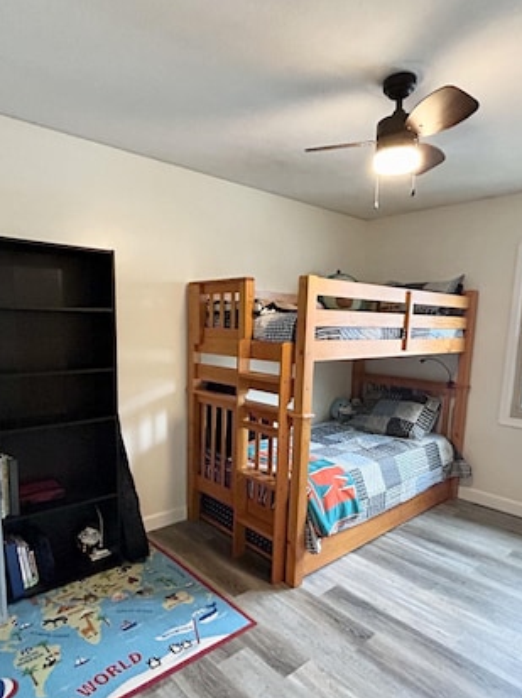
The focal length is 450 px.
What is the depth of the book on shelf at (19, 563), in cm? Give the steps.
Opposite edges: (13, 535), (20, 598)
Actual span: about 32.8 cm
Span in the image = sqrt((20 - 13)^2 + (598 - 535)^2) = 63 px
Distance = focal length * actual span / span in the image = 450 * 32.8 / 63 = 234.3 cm
